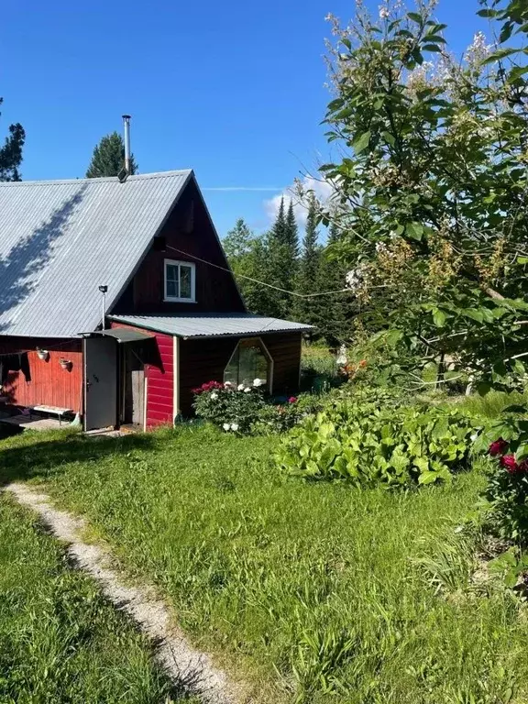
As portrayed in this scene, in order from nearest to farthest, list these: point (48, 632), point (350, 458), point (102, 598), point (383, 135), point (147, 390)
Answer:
1. point (383, 135)
2. point (48, 632)
3. point (102, 598)
4. point (350, 458)
5. point (147, 390)

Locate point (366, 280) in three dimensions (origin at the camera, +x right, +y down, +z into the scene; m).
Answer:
(0.52, -0.36, 2.74)

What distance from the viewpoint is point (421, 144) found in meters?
2.85

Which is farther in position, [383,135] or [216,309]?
[216,309]

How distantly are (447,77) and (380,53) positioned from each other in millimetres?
455

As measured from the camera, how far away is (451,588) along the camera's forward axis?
3770mm

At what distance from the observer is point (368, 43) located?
2707 millimetres

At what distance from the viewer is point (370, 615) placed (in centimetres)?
345

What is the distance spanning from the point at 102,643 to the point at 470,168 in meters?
3.56

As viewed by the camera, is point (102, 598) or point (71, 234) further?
point (71, 234)

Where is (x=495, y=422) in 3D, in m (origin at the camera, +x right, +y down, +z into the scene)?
(1.09, 0.33, 2.54)

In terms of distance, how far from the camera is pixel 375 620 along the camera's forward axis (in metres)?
3.41

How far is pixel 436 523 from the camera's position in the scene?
4.73 m

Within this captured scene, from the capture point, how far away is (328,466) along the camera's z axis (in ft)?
21.2

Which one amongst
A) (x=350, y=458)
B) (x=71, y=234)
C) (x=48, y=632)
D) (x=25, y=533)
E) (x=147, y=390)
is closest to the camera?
(x=48, y=632)

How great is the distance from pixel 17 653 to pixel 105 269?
38.0 feet

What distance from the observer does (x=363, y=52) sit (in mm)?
2713

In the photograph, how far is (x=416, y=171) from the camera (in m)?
2.87

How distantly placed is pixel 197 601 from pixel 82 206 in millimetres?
14662

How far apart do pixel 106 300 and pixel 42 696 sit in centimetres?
1087

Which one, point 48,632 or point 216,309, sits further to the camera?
point 216,309

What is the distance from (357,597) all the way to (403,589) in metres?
0.34

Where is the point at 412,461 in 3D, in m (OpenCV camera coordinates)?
(1.70, 1.25, 6.20)
